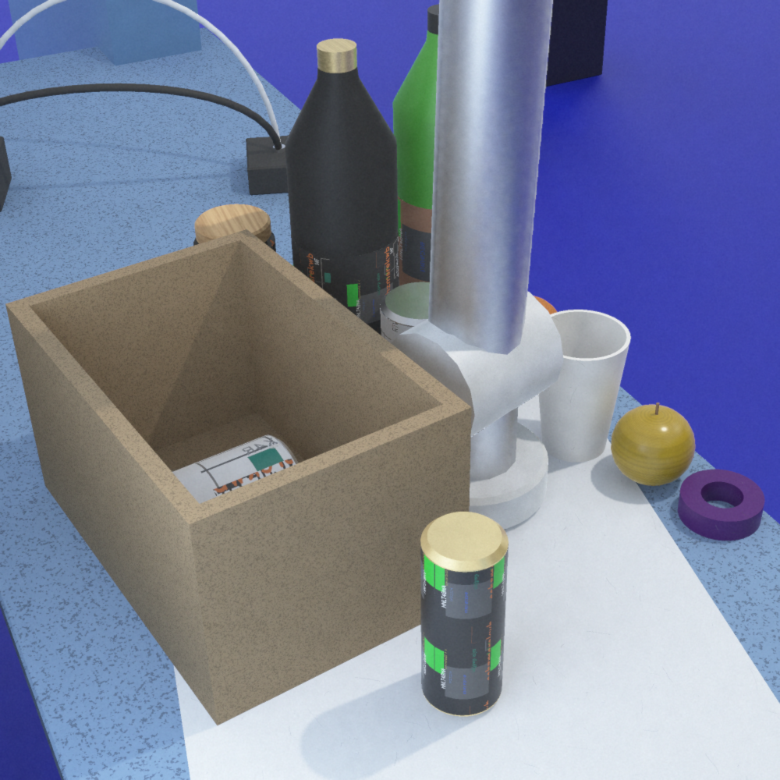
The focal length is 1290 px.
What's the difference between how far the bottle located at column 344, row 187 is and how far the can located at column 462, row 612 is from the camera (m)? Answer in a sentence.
Measured from the camera, the bottle located at column 344, row 187 sits behind the can located at column 462, row 612 by 0.211 meters.
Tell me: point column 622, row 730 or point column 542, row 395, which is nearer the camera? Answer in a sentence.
Of point column 622, row 730 and point column 542, row 395, the lower depth value goes to point column 622, row 730.
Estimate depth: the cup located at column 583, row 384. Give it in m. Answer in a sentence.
In camera coordinates, the cup located at column 583, row 384 has a depth of 0.997 meters.
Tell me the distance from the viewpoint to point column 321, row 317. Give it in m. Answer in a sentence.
The camera's distance to point column 321, row 317 comes out to 0.936 meters.
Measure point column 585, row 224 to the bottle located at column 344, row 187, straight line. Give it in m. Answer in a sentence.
The direct distance between point column 585, row 224 and the bottle located at column 344, row 187 works out to 1.904 meters.
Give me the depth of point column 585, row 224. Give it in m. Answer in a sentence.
Seen from the camera, point column 585, row 224 lies at a depth of 2.823 meters.
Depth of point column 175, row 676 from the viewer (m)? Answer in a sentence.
Point column 175, row 676 is at a depth of 0.867 meters.
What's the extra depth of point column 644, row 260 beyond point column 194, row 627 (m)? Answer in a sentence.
The depth gap between point column 194, row 627 and the farther point column 644, row 260 is 1.888 meters.
